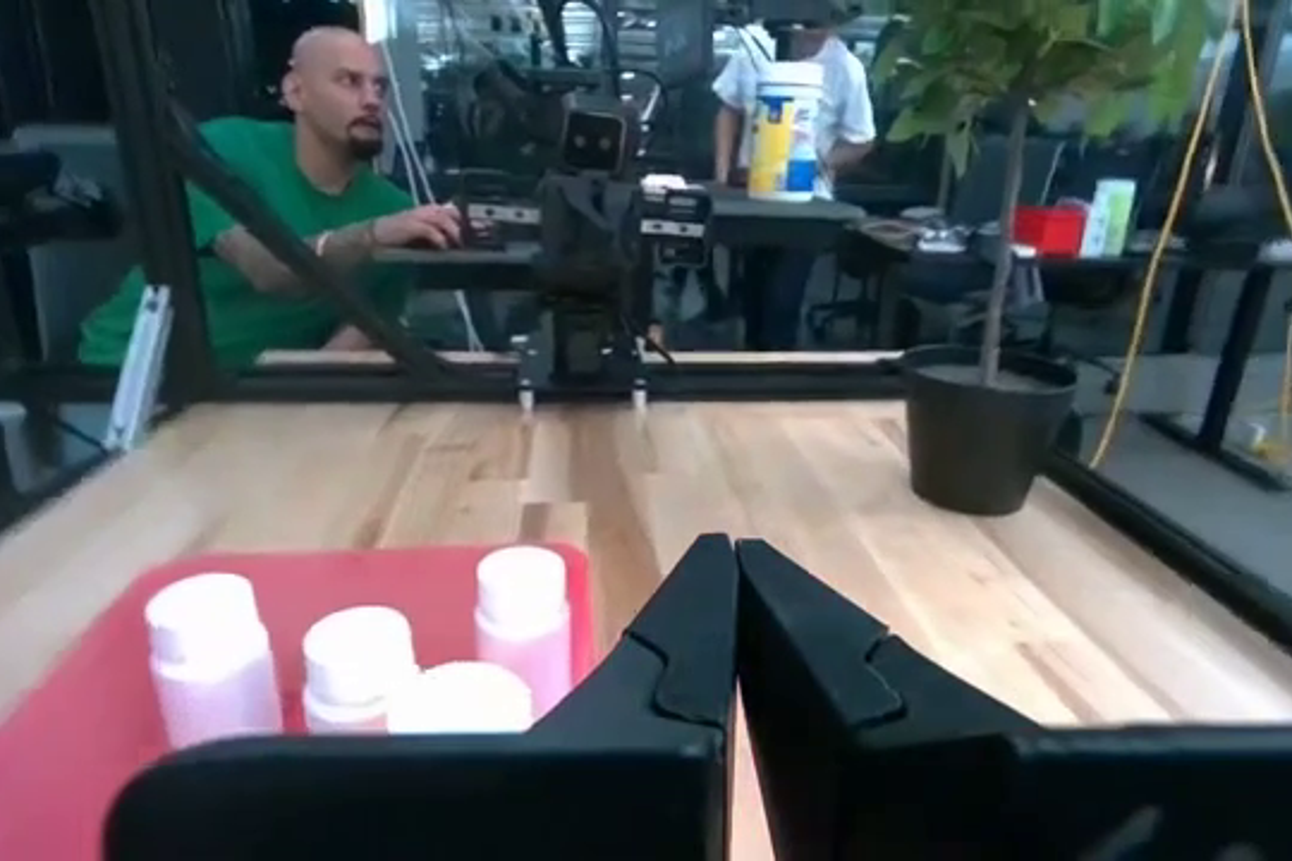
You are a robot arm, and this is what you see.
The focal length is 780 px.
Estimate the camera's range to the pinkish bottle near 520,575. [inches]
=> 13
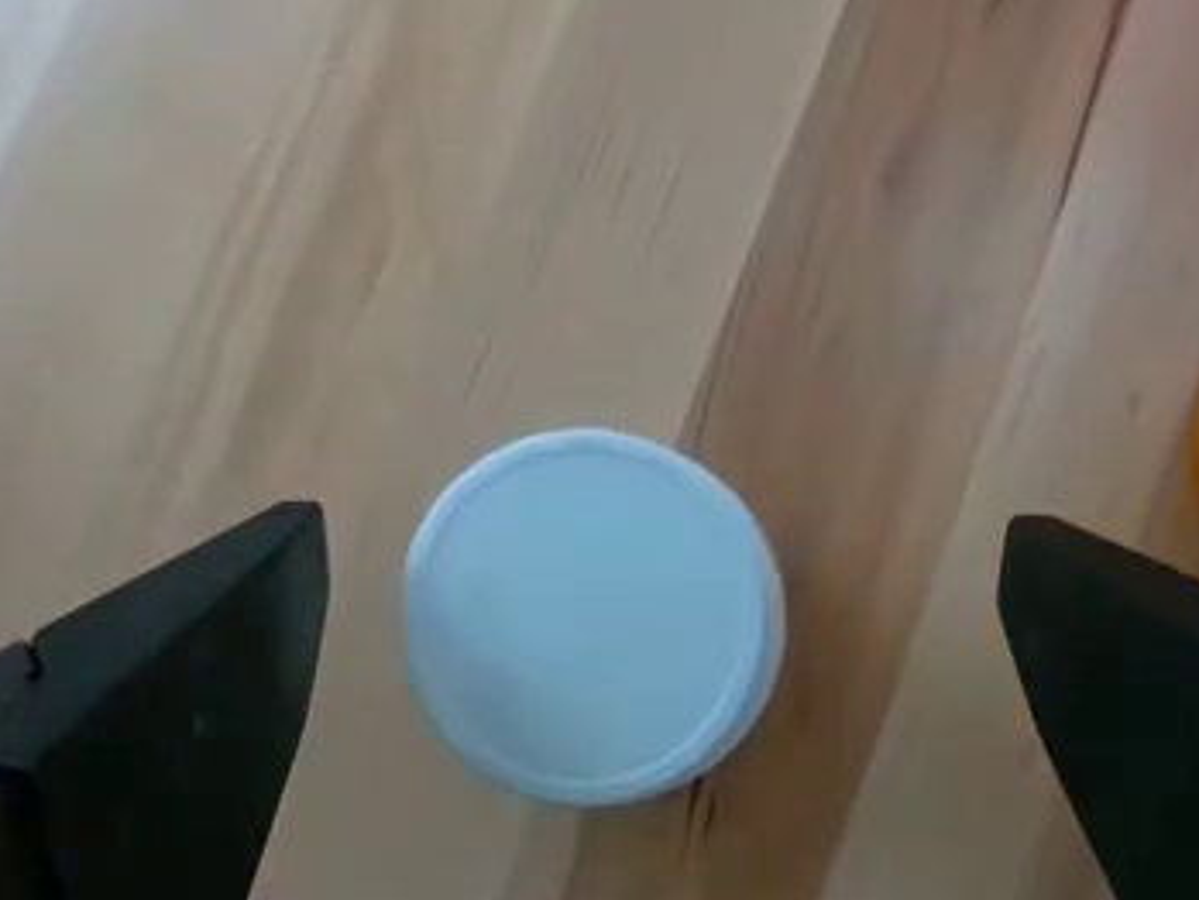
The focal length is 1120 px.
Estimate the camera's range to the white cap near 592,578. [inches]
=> 4
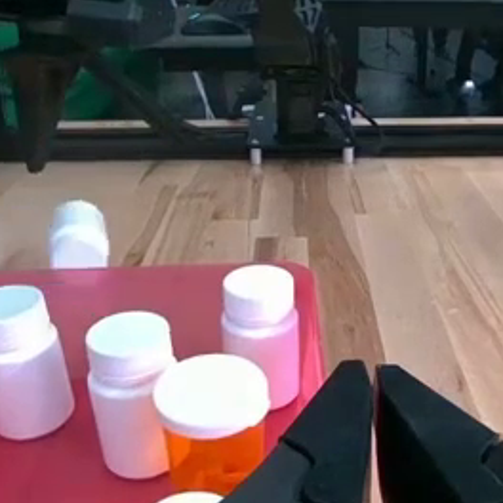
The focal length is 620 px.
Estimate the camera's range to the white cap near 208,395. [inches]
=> 10
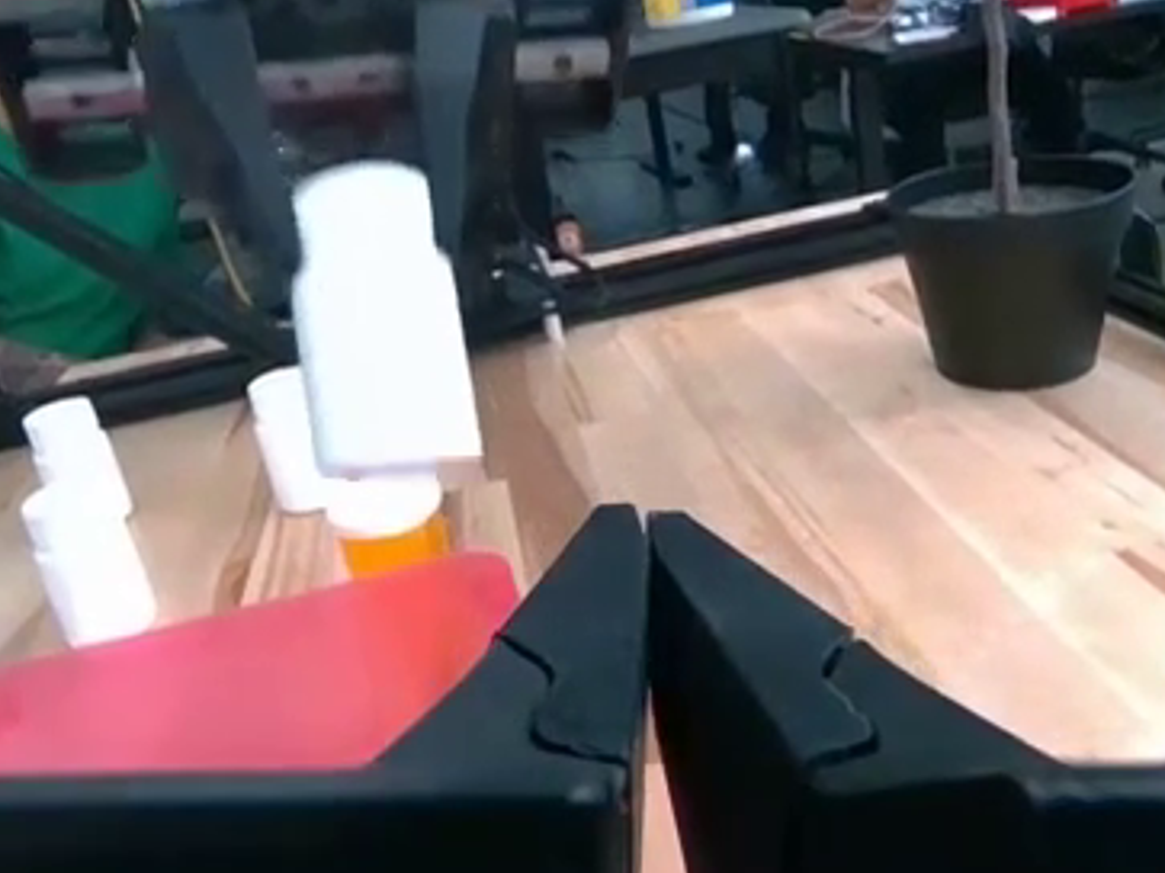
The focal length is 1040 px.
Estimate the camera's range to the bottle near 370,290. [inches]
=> 10
